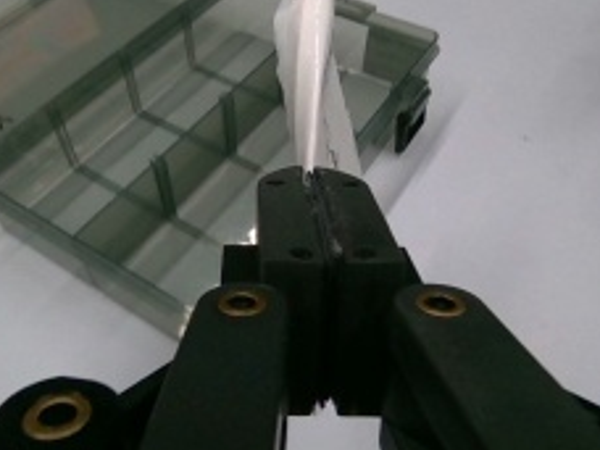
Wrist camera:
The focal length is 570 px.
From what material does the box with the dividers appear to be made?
Translucent grey plastic
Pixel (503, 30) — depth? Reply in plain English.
Approximately 370 mm.
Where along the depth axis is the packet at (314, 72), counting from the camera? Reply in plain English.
126 mm, roughly.
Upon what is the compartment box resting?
On a white surface
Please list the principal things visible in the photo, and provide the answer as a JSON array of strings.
["black robotic gripper", "thin white item held in the gripper", "translucent compartment box", "white surface"]
